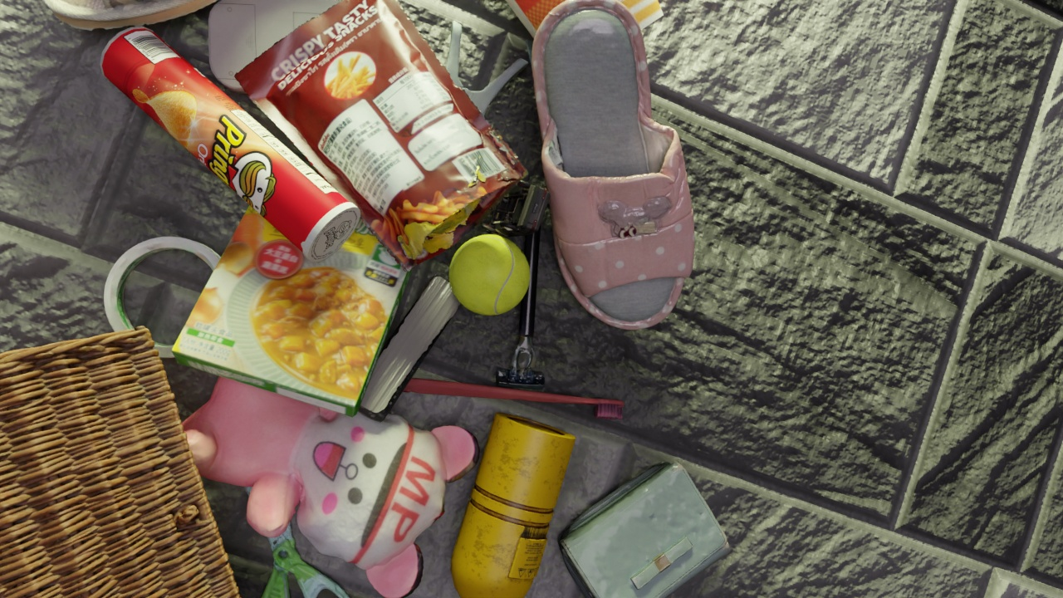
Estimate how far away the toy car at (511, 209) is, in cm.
60.7
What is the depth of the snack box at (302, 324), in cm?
57.1
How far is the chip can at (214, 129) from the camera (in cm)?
56.1
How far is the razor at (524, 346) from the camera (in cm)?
64.3
